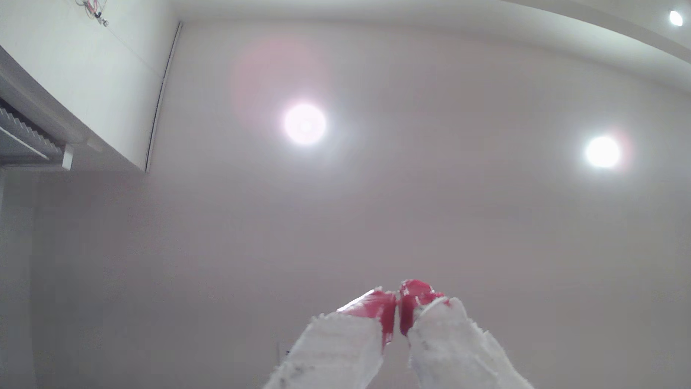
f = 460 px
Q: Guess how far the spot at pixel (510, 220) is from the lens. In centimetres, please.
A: 92.9 centimetres.
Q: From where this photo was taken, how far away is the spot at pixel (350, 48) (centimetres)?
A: 100.1 centimetres.
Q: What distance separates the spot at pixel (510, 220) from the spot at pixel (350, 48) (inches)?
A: 20.6 inches.
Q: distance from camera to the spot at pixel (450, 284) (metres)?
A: 0.899 metres.
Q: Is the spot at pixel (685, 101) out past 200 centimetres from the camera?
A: No.
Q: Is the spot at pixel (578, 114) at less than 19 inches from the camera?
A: No.
